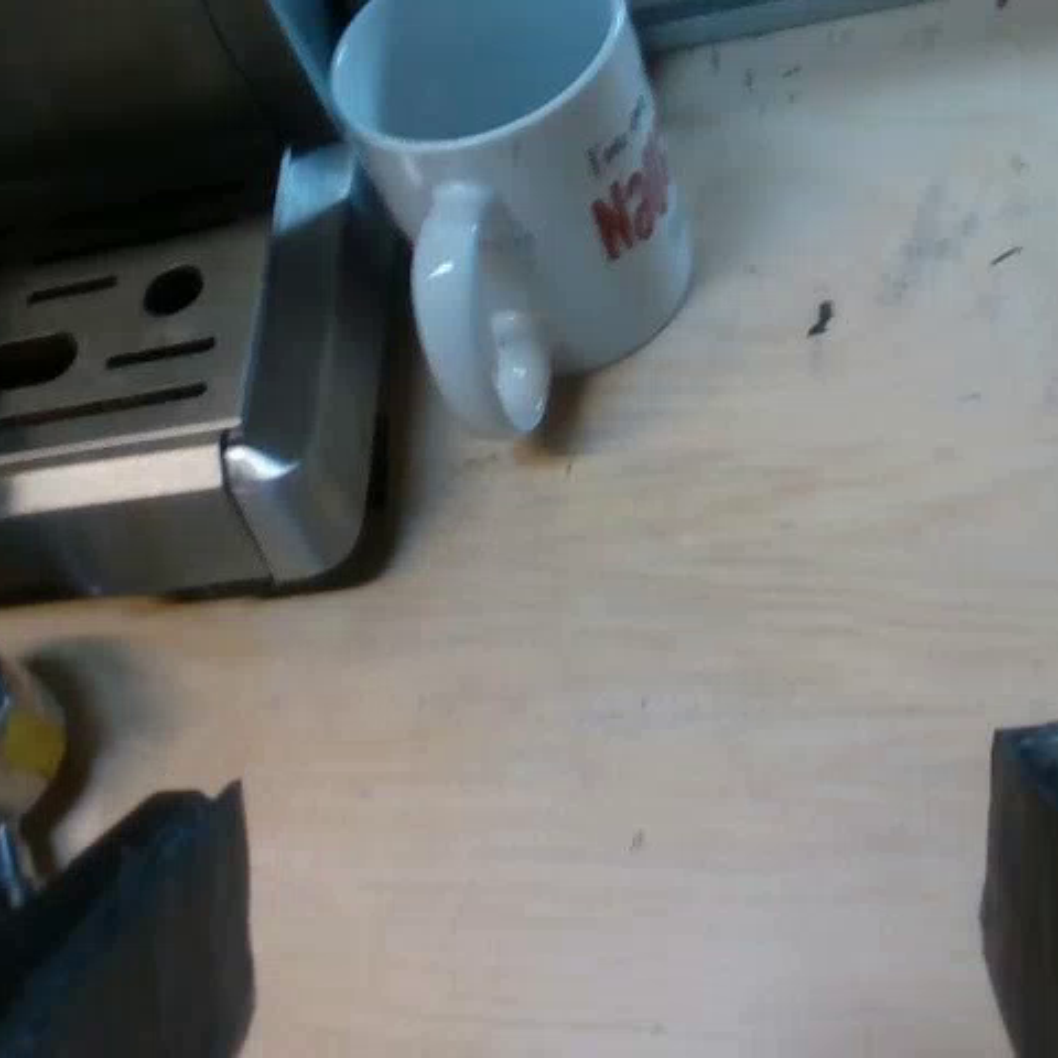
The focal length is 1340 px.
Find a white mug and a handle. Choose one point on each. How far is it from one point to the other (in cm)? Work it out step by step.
White mug: pixel (525, 243), depth ~ 35.8 cm
Handle: pixel (481, 329), depth ~ 34.7 cm
Offset in the image plane ~ 2.7 cm
Depth offset = 35.8 - 34.7 = 1.1 cm
Straight-line distance = sqrt(offset in the image plane**2 + depth offset**2) = sqrt(2.7**2 + 1.1**2) = 2.9 cm
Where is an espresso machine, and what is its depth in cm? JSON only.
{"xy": [128, 254], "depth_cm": 40.4}
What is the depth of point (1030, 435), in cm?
35.7
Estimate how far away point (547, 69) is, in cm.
39.0
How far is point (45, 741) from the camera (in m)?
0.37
